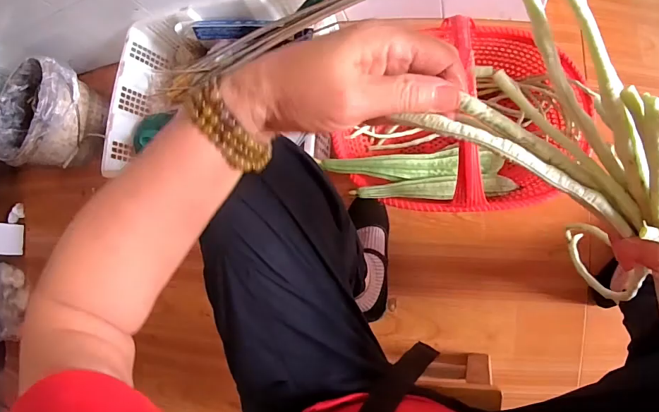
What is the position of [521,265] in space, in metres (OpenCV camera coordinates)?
(0.345, 0.105, 0.727)

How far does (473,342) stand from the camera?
2.413ft

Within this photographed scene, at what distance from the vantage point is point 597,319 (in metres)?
0.651

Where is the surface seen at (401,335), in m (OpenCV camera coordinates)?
(0.131, 0.238, 0.770)

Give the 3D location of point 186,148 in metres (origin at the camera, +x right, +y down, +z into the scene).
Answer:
(-0.080, -0.033, 0.232)

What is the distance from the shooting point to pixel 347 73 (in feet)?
0.695

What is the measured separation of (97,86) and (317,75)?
113.7 centimetres

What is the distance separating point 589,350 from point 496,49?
22.62 inches

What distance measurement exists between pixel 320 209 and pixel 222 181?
0.187 metres

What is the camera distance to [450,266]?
756 millimetres

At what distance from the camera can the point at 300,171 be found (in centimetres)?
41.3

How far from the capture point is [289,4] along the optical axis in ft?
2.560

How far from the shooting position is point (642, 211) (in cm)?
21.5

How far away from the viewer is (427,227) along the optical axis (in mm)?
771

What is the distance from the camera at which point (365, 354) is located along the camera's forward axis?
422 mm

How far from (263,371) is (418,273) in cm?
44.5
